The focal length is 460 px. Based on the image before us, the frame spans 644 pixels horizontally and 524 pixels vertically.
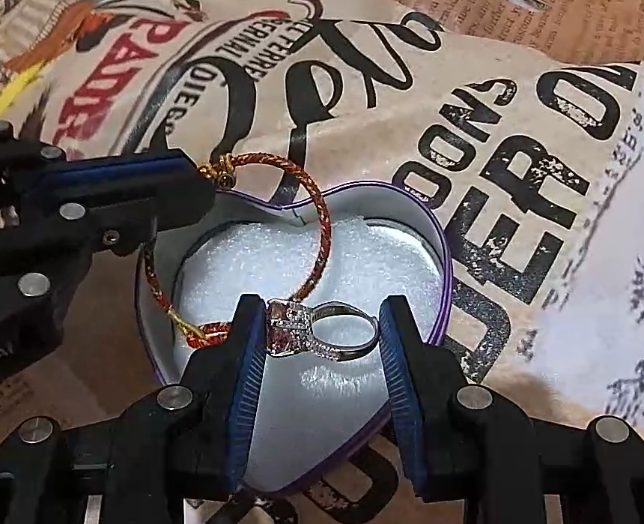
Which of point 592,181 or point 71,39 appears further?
point 71,39

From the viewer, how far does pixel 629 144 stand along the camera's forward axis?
0.165 meters

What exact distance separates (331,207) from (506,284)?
6.8cm

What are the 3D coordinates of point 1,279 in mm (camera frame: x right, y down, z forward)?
(-68, 6, 82)

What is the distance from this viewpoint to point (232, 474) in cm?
7.1

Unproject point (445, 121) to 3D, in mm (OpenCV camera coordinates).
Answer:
(50, -56, 176)

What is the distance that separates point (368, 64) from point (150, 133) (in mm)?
116

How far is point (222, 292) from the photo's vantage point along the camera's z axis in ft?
0.495

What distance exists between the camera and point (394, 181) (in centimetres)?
17.6

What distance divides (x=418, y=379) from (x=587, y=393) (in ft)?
0.286

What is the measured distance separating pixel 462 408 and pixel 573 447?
0.023 metres

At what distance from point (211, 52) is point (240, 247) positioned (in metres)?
0.109

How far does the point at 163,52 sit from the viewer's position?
0.671 feet

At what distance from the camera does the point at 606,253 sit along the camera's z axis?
0.490ft

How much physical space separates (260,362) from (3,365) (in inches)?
2.31

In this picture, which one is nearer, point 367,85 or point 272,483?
point 272,483

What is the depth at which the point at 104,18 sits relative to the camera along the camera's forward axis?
231mm

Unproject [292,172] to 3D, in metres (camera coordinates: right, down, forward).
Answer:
(-0.010, -0.030, 0.153)

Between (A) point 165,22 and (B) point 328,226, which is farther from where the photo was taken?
(A) point 165,22

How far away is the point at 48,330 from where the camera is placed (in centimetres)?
8.7

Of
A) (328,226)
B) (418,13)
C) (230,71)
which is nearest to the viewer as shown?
(328,226)

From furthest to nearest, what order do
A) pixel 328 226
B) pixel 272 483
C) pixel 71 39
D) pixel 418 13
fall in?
1. pixel 418 13
2. pixel 71 39
3. pixel 328 226
4. pixel 272 483

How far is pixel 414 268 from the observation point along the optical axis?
0.140 metres
